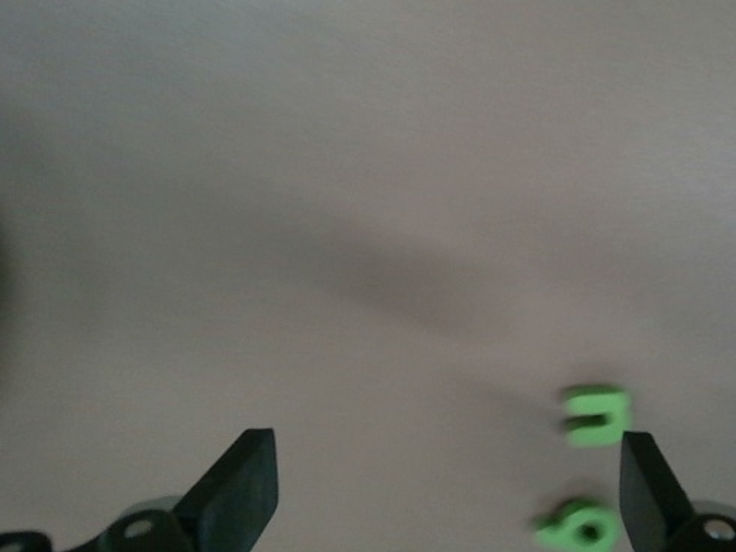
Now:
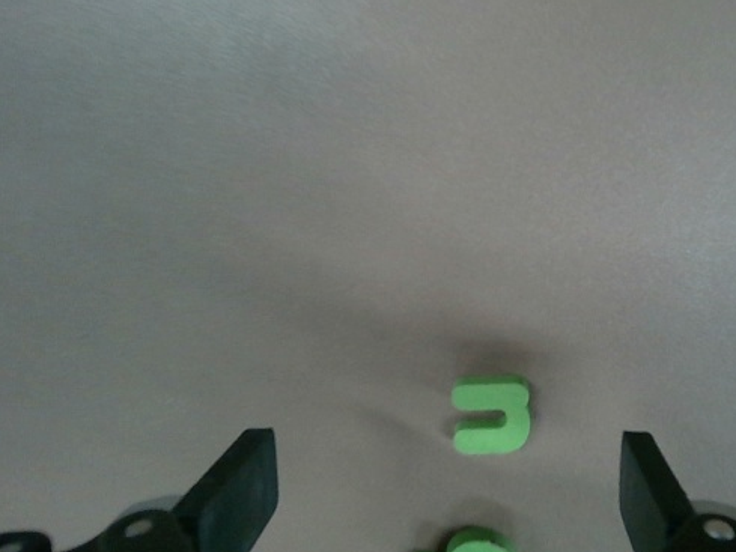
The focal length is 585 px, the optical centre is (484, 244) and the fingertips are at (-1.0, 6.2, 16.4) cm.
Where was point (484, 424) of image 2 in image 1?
[589, 424]
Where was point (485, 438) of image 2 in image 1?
[591, 434]
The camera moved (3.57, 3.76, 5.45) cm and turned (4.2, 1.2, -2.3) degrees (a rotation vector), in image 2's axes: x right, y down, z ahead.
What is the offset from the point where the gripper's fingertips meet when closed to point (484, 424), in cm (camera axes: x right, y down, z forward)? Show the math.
Same point in image 1: (589, 424)
Lens distortion: small
With the camera's turn undone = (589, 424) rotated by (-4.2, -1.2, 2.3) degrees = (571, 475)
Disparity in x = 571 − 484 = 87 px
Pixels from centre = 571 − 484 = 87 px
Depth = (focal length × move right − pixels from centre × move ahead) ÷ disparity = (585 × 3.57 − 87 × 5.45) ÷ 87 = (2088.45 − 474.15) ÷ 87 = 1614.3 ÷ 87 = 18.6 cm
Right of the camera = (x − centre x) × depth ÷ focal length = (484 − 484) × 18.6 ÷ 585 = 0.0 cm
Down from the camera = (y − centre y) × depth ÷ focal length = (424 − 244) × 18.6 ÷ 585 = 5.7 cm
From the fingertips = (right, down, depth) − fingertips = (0.0, 5.7, 18.6) − (-1.0, 6.2, 16.4) = (1.0, -0.5, 2.2) cm
Is that point where the fingertips would close? no
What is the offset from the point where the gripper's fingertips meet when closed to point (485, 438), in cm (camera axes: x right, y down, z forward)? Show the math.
Same point in image 1: (591, 434)
Lens distortion: small
With the camera's turn undone = (591, 434) rotated by (-4.2, -1.2, 2.3) degrees = (572, 486)
Disparity in x = 572 − 485 = 87 px
Pixels from centre = 572 − 484 = 88 px
Depth = (focal length × move right − pixels from centre × move ahead) ÷ disparity = (585 × 3.57 − 88 × 5.45) ÷ 87 = (2088.45 − 479.6) ÷ 87 = 1608.85 ÷ 87 = 18.5 cm
Right of the camera = (x − centre x) × depth ÷ focal length = (485 − 484) × 18.5 ÷ 585 = 0.0 cm
Down from the camera = (y − centre y) × depth ÷ focal length = (438 − 244) × 18.5 ÷ 585 = 6.1 cm
From the fingertips = (right, down, depth) − fingertips = (0.0, 6.1, 18.5) − (-1.0, 6.2, 16.4) = (1.0, -0.1, 2.1) cm
Is that point where the fingertips would close? no
